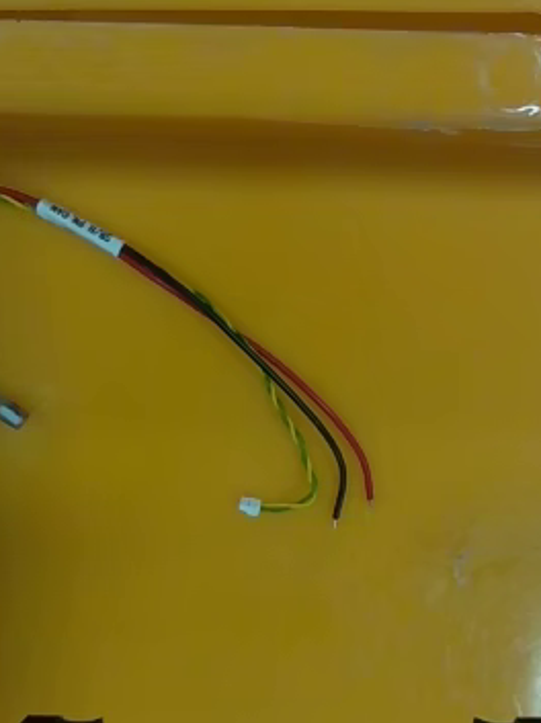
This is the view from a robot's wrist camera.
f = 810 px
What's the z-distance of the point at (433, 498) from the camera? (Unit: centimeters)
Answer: 23.2
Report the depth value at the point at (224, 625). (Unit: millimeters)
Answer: 245
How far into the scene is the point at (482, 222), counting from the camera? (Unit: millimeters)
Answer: 210
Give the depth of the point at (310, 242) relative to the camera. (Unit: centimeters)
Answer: 21.1
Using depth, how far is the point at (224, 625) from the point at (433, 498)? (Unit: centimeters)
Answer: 7.4
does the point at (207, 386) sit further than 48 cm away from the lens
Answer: No.
